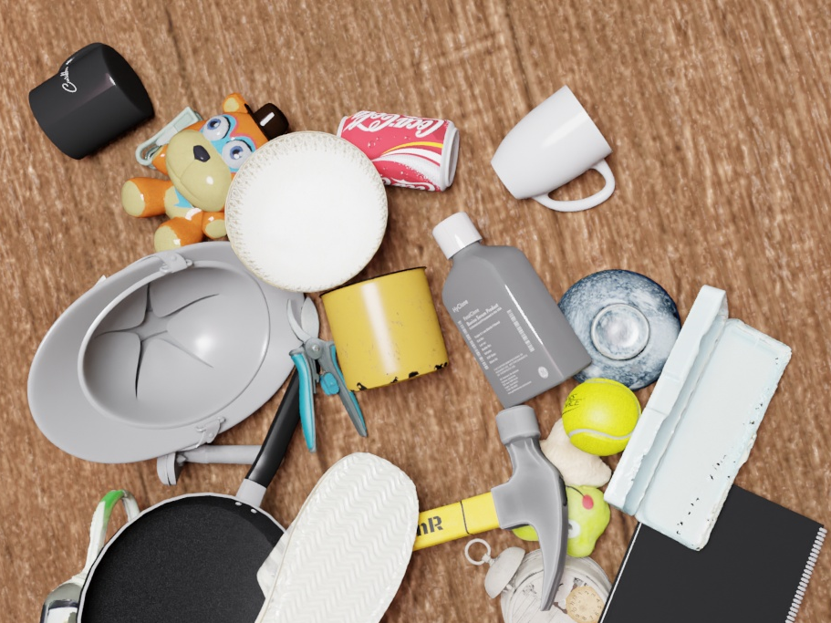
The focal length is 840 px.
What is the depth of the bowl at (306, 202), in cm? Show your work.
Edges: (225, 211), (388, 211)
Actual span ≈ 14.7 cm
Span in pixels = 388 − 225 = 163 px
Distance from the camera = focal length × actual span / span in pixels = 840 × 14.7 / 163 = 75.8 cm
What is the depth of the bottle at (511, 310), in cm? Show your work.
Edges: (451, 215), (551, 388)
Actual span ≈ 17.8 cm
Span in pixels = √((551 − 451)² + (388 − 215)²) = 200 px
Distance from the camera = focal length × actual span / span in pixels = 840 × 17.8 / 200 = 74.8 cm
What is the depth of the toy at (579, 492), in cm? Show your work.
Edges: (560, 419), (521, 539)
Actual span ≈ 11.4 cm
Span in pixels = √((560 − 521)² + (539 − 419)²) = 126 px
Distance from the camera = focal length × actual span / span in pixels = 840 × 11.4 / 126 = 76.0 cm
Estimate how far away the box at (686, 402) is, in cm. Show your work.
Edges: (746, 324), (651, 528)
Actual span ≈ 18.8 cm
Span in pixels = √((746 − 651)² + (528 − 324)²) = 225 px
Distance from the camera = focal length × actual span / span in pixels = 840 × 18.8 / 225 = 70.2 cm
